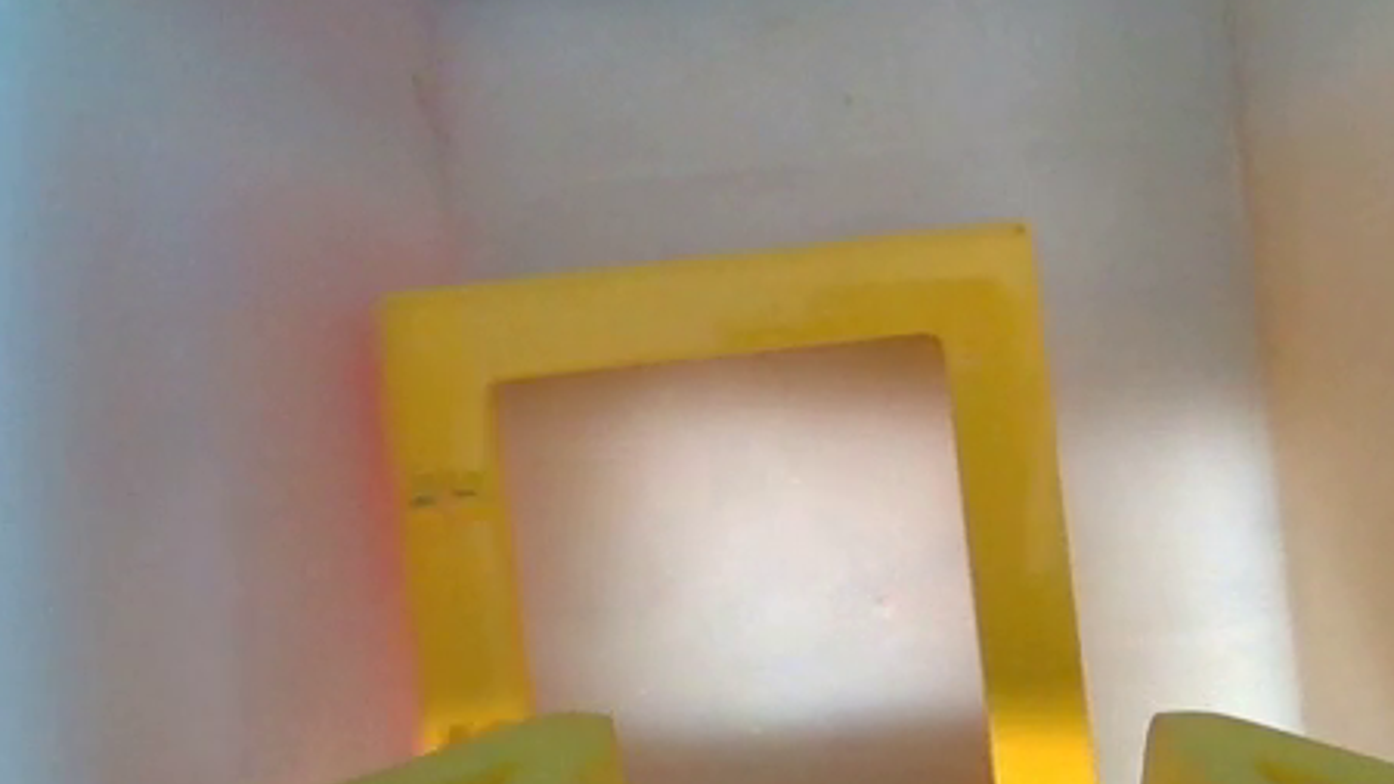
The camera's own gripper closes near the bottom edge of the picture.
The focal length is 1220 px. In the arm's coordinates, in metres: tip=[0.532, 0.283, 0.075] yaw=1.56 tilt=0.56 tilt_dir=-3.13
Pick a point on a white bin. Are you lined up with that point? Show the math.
White bin: at (859, 63)
Going straight down, the gripper lands at: (886, 655)
Error right in the image ~ -0.002 m
Error up in the image ~ 0.073 m
Image right, in the arm's axes = (cos(yaw), sin(yaw)) = (cos(1.56), sin(1.56)) = (0.011, 1.000)
Image up, in the arm's axes = (-sin(yaw), cos(yaw)) = (-1.000, 0.011)
Move = error right * image right + error up * image up = -0.002 * (0.011, 1.000) + 0.073 * (-1.000, 0.011) = (-0.073, -0.001) m
Target = tip + move = (0.532, 0.283) + (-0.073, -0.001) = (0.459, 0.282) m
Distance to move = sqrt((-0.073)**2 + (-0.001)**2) = 0.073 m
Lined up (within 0.02 m)? 0.073 >= 0.02, so no
